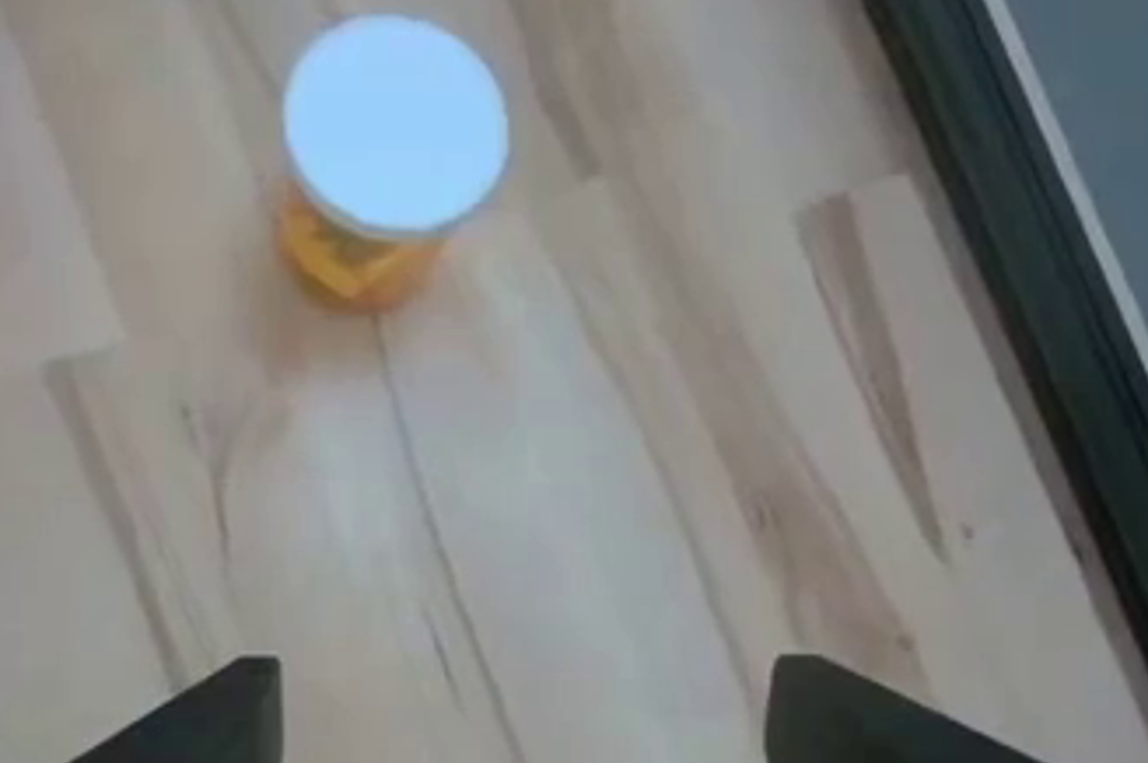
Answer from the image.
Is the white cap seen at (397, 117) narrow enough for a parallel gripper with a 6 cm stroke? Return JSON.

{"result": true}

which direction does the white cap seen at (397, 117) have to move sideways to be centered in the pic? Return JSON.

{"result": "right"}

